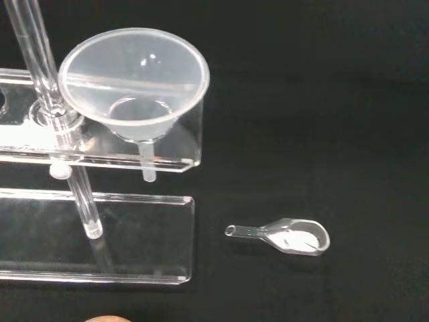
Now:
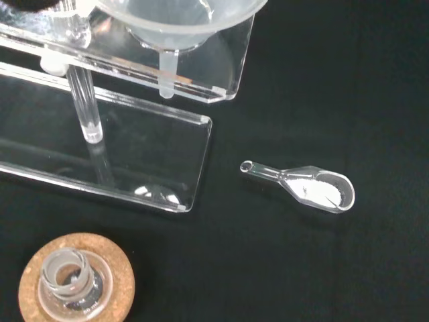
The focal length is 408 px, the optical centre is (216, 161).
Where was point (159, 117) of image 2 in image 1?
[148, 205]
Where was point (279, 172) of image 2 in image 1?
[259, 229]
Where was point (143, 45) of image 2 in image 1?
[125, 141]
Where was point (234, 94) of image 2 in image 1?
[199, 161]
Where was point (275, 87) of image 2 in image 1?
[241, 162]
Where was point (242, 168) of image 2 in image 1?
[227, 232]
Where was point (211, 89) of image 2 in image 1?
[181, 161]
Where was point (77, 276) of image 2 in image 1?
out of view
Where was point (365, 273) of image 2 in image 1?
[356, 303]
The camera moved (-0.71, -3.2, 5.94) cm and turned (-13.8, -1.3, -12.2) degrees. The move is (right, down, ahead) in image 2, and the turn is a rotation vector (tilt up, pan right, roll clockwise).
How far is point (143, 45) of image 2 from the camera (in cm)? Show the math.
Same point in image 1: (125, 141)
Lens distortion: small
Corrected for the turn = (125, 141) rotated by (13.8, 1.3, 12.2) degrees = (148, 21)
Disparity in y = 21 - 45 = -24 px
Pixels from centre = 21 - 161 = -140 px
Depth = (focal length * move down - pixels from centre * move ahead) / disparity = (408 * (-3.2) - (-140) * 5.94) / (-24) = (-1305.6 - (-831.6)) / (-24) = -474 / (-24) = 19.8 cm
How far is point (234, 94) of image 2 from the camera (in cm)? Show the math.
Same point in image 1: (199, 161)
Lens distortion: small
Corrected for the turn = (199, 161) rotated by (13.8, 1.3, 12.2) degrees = (219, 59)
Disparity in y = 59 - 94 = -35 px
Pixels from centre = 59 - 161 = -102 px
Depth = (focal length * move down - pixels from centre * move ahead) / disparity = (408 * (-3.2) - (-102) * 5.94) / (-35) = (-1305.6 - (-605.88)) / (-35) = -699.72 / (-35) = 20.0 cm
